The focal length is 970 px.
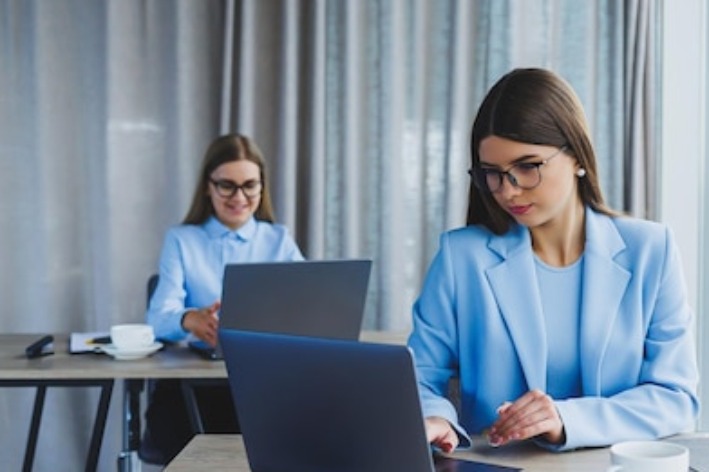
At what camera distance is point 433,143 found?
12.6 feet

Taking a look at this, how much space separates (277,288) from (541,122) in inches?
35.9

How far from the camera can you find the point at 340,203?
384 cm

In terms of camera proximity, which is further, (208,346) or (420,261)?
(420,261)

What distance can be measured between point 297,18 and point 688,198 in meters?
1.64

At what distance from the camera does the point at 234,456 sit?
157cm

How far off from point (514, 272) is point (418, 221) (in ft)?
6.69

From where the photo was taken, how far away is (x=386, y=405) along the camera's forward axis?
1.21m

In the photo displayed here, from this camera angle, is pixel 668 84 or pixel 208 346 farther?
pixel 668 84

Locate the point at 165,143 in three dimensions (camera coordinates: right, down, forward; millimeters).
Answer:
(-751, -367, 3957)

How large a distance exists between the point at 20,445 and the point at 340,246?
1509 mm

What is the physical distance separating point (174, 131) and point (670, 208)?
1.93 m

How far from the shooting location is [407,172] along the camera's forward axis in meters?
3.86

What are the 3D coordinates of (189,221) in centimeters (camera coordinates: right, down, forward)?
(-58, -5, 346)

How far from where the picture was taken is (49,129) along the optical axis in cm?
397

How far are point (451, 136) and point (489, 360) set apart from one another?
2.08 m

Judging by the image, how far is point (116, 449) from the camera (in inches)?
155

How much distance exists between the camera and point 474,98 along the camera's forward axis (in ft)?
12.5

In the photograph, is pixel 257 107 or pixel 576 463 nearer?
pixel 576 463

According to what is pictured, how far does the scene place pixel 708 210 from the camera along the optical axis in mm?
3151

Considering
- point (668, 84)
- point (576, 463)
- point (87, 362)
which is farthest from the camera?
point (668, 84)

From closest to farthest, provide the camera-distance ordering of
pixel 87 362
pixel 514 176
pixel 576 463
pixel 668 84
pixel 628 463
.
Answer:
1. pixel 628 463
2. pixel 576 463
3. pixel 514 176
4. pixel 87 362
5. pixel 668 84

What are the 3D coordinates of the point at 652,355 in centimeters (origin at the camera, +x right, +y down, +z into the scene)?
(56, 22, 178)
